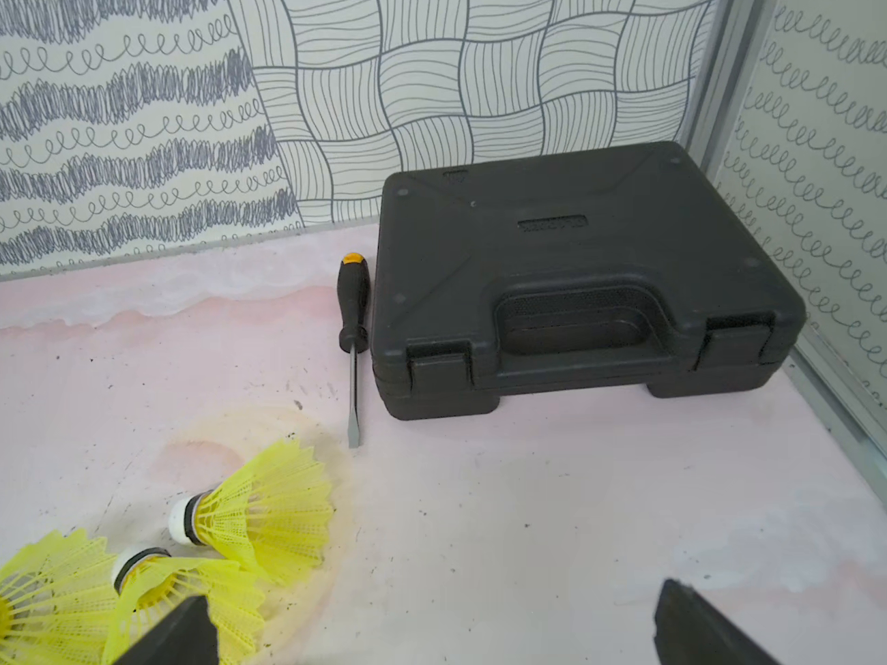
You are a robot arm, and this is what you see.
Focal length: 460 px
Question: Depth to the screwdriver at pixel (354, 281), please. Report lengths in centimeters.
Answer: ~34.4 centimetres

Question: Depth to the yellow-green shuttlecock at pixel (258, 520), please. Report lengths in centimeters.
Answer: ~20.4 centimetres

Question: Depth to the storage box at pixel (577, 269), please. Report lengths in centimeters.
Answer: ~26.5 centimetres

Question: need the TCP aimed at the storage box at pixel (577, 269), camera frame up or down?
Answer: up

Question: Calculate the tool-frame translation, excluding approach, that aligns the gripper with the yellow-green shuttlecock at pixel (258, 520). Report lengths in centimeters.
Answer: left 7.8 centimetres, down 6.4 centimetres

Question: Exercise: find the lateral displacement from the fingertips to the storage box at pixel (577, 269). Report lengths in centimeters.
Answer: right 8.2 centimetres

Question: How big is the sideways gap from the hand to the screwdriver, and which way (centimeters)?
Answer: left 6.1 centimetres

